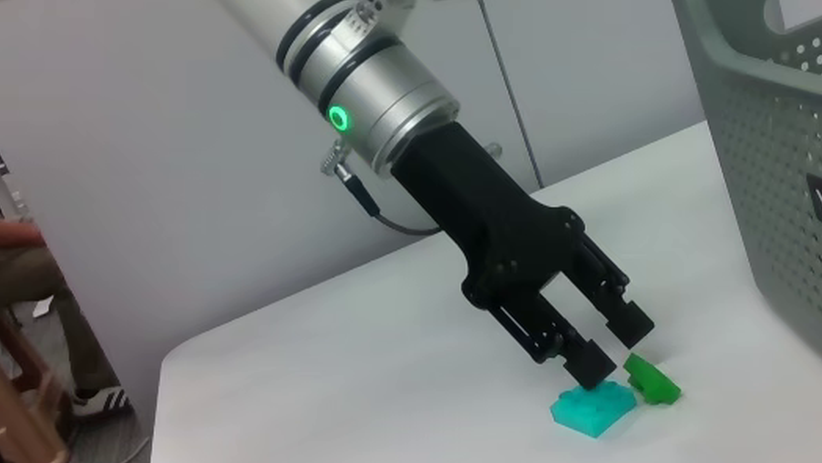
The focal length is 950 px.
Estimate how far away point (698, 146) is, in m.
0.815
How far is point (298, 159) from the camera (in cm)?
82.4
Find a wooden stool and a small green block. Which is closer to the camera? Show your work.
Wooden stool: pixel (22, 429), depth: about 244.9 cm
Small green block: pixel (656, 388), depth: about 48.5 cm
Depths: 48.5 < 244.9
Answer: small green block
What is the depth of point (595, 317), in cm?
59.3
